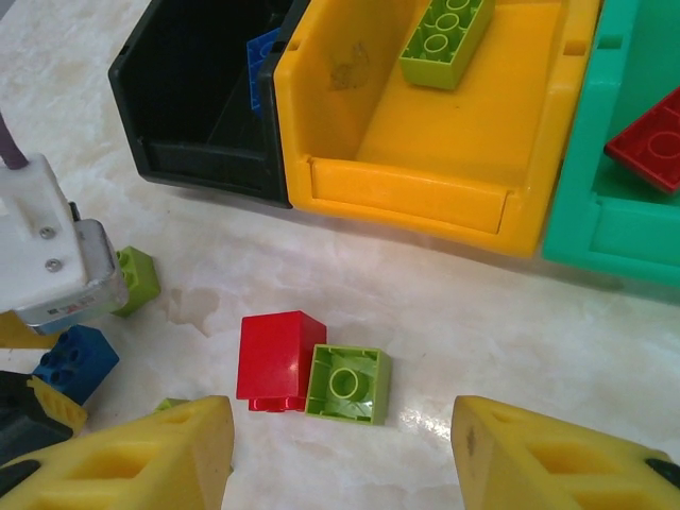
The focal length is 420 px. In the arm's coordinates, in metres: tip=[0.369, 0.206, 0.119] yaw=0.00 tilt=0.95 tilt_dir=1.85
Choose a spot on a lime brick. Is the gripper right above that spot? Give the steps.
Lime brick: at (349, 384)
Where the gripper would land: (428, 436)
Gap right in the image ≈ -0.031 m
Gap up in the image ≈ 0.022 m
Image right, in the arm's axes = (cos(yaw), sin(yaw)) = (cos(0.00), sin(0.00)) = (1.000, 0.000)
Image up, in the arm's axes = (-sin(yaw), cos(yaw)) = (0.000, 1.000)
Move = gap right × image right + gap up × image up = -0.031 × (1.000, 0.000) + 0.022 × (0.000, 1.000) = (-0.031, 0.022) m
New position = tip + move = (0.369, 0.206) + (-0.031, 0.022) = (0.338, 0.228) m
Length of the move = √((-0.031)² + 0.022²) = 0.038 m
Lined up (within 0.02 m)? 0.038 ≥ 0.02, so no
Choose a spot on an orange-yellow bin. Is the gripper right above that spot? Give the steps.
Orange-yellow bin: at (404, 197)
Where the gripper would land: (428, 436)
Gap right in the image ≈ 0.006 m (measured parallel to the ground, though from here the point appears left of the landing spot)
Gap up in the image ≈ 0.097 m
Image right, in the arm's axes = (cos(yaw), sin(yaw)) = (cos(0.00), sin(0.00)) = (1.000, 0.000)
Image up, in the arm's axes = (-sin(yaw), cos(yaw)) = (0.000, 1.000)
Move = gap right × image right + gap up × image up = 0.006 × (1.000, 0.000) + 0.097 × (0.000, 1.000) = (0.006, 0.097) m
New position = tip + move = (0.369, 0.206) + (0.006, 0.097) = (0.375, 0.303) m
Length of the move = √(0.006² + 0.097²) = 0.097 m
Lined up (within 0.02 m)? 0.097 ≥ 0.02, so no
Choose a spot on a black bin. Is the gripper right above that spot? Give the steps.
Black bin: at (201, 160)
Where the gripper would land: (428, 436)
Gap right in the image ≈ -0.109 m
Gap up in the image ≈ 0.148 m
Image right, in the arm's axes = (cos(yaw), sin(yaw)) = (cos(0.00), sin(0.00)) = (1.000, 0.000)
Image up, in the arm's axes = (-sin(yaw), cos(yaw)) = (0.000, 1.000)
Move = gap right × image right + gap up × image up = -0.109 × (1.000, 0.000) + 0.148 × (0.000, 1.000) = (-0.109, 0.148) m
New position = tip + move = (0.369, 0.206) + (-0.109, 0.148) = (0.260, 0.354) m
Length of the move = √((-0.109)² + 0.148²) = 0.184 m
Lined up (within 0.02 m)? 0.184 ≥ 0.02, so no
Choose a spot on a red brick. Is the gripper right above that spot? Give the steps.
Red brick: at (276, 356)
Where the gripper would land: (428, 436)
Gap right in the image ≈ -0.059 m
Gap up in the image ≈ 0.033 m
Image right, in the arm's axes = (cos(yaw), sin(yaw)) = (cos(0.00), sin(0.00)) = (1.000, 0.000)
Image up, in the arm's axes = (-sin(yaw), cos(yaw)) = (0.000, 1.000)
Move = gap right × image right + gap up × image up = -0.059 × (1.000, 0.000) + 0.033 × (0.000, 1.000) = (-0.059, 0.033) m
New position = tip + move = (0.369, 0.206) + (-0.059, 0.033) = (0.310, 0.239) m
Length of the move = √((-0.059)² + 0.033²) = 0.068 m
Lined up (within 0.02 m)? 0.068 ≥ 0.02, so no
